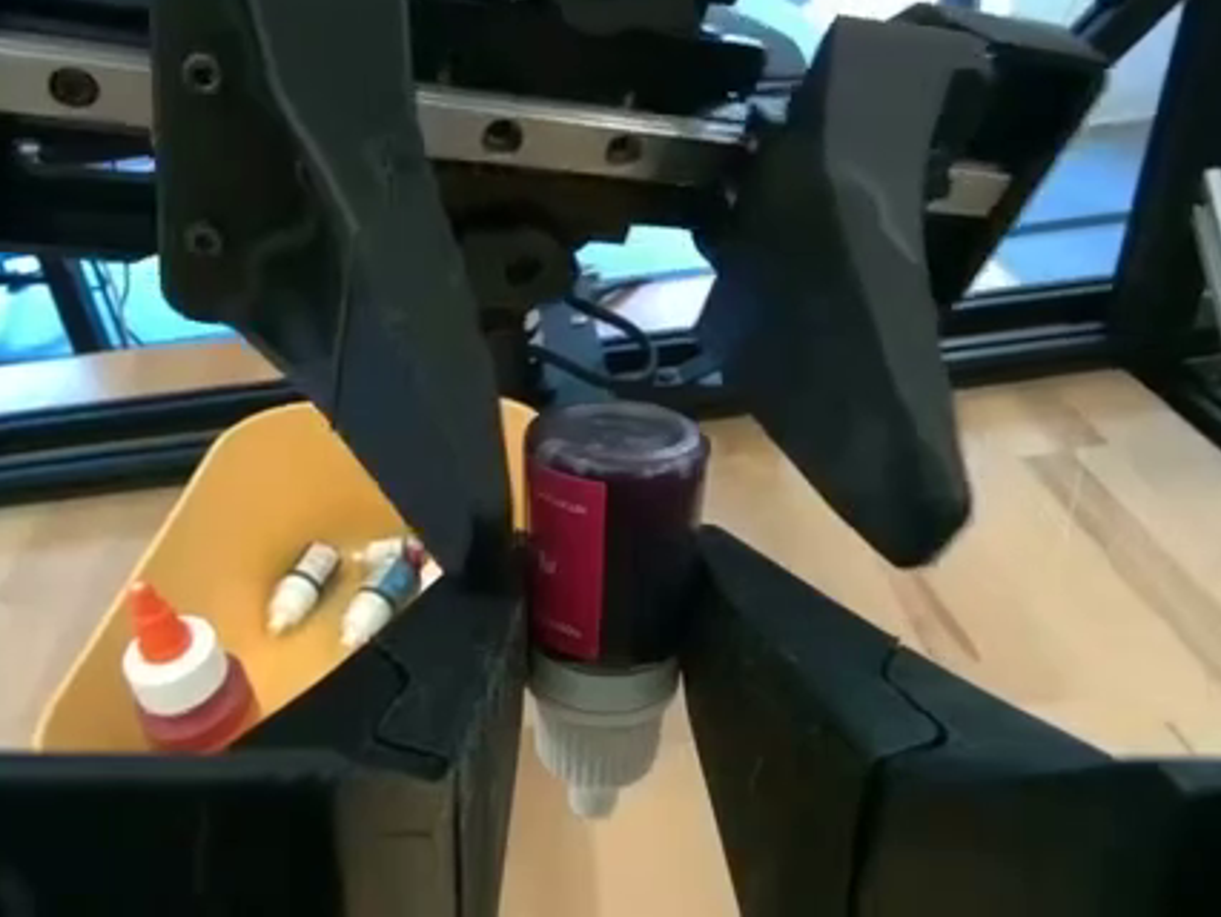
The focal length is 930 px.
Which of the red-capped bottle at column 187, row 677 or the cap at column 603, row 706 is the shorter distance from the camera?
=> cap
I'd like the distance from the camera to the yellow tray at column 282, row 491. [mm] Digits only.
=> 432
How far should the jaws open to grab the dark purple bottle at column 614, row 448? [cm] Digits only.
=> 1.5
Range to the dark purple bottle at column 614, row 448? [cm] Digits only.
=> 8.7
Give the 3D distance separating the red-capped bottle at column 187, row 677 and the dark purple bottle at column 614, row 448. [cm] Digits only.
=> 22.3
